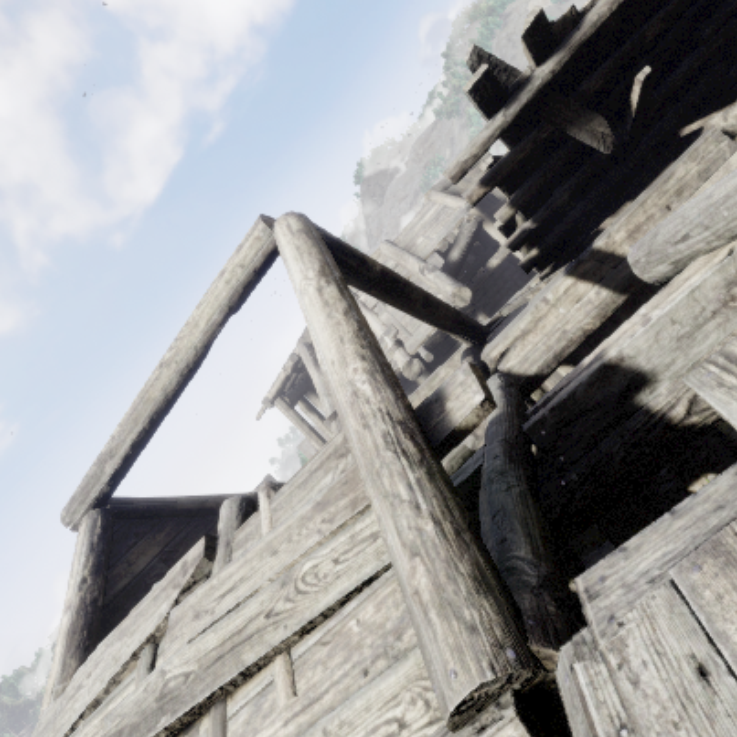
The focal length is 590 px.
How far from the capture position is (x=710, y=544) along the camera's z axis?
2.11 m

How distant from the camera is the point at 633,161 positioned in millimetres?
8744

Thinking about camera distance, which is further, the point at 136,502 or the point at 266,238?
the point at 136,502

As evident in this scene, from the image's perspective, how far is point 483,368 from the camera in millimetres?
8802

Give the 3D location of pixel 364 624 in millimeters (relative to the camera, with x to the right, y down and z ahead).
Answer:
(-26, 1333, 3371)

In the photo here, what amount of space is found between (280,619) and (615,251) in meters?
6.50

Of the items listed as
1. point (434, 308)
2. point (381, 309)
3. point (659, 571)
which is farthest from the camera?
point (381, 309)

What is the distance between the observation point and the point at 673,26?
23.6ft

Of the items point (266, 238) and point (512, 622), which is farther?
point (266, 238)

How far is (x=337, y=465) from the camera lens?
435cm

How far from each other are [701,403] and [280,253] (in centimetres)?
399

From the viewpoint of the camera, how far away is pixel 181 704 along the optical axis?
388 centimetres

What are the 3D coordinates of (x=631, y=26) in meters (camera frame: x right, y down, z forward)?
(3.31, -4.31, 6.90)

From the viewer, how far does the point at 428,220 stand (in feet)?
62.4

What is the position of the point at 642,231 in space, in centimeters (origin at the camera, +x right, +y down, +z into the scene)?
(369, -189, 780)

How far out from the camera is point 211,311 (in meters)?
6.78

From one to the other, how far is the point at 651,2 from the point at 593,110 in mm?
1398

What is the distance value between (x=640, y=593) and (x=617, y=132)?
772 cm

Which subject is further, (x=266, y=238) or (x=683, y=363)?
(x=266, y=238)

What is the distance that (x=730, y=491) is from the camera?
230 cm

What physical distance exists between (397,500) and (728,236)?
9.94ft

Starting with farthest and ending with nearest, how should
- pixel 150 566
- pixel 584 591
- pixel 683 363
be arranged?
pixel 150 566 → pixel 683 363 → pixel 584 591

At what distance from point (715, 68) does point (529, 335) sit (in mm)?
4888
